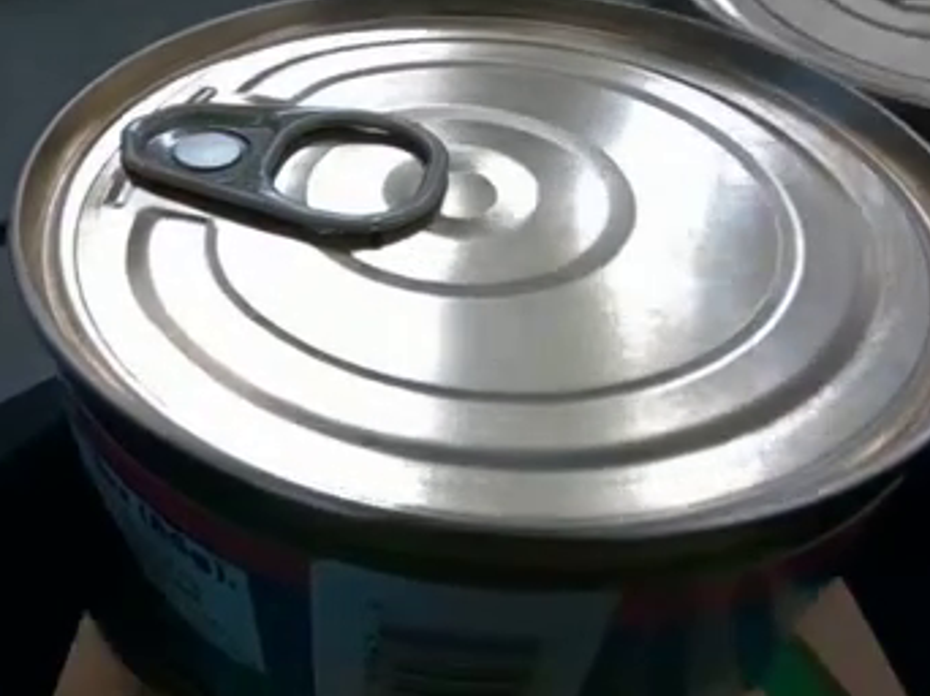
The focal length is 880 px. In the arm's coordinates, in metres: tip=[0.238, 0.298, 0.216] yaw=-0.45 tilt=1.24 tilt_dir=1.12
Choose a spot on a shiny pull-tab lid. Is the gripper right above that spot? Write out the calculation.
Shiny pull-tab lid: at (507, 267)
Going straight down, the gripper lands at: (471, 400)
Gap right in the image ≈ 0.000 m
Gap up in the image ≈ -0.010 m (as if seen from straight overhead; perspective puts the point's pixel above the landing spot)
Image right, in the arm's axes = (cos(yaw), sin(yaw)) = (cos(-0.45), sin(-0.45)) = (0.900, -0.435)
Image up, in the arm's axes = (-sin(yaw), cos(yaw)) = (0.435, 0.900)
Move = gap right × image right + gap up × image up = 0.000 × (0.900, -0.435) + (-0.010) × (0.435, 0.900) = (-0.004, -0.009) m
Goal = tip + move = (0.238, 0.298) + (-0.004, -0.009) = (0.234, 0.289) m
Distance to move = √((-0.004)² + (-0.009)²) = 0.010 m
Lined up (within 0.02 m)? 0.010 < 0.02, so yes
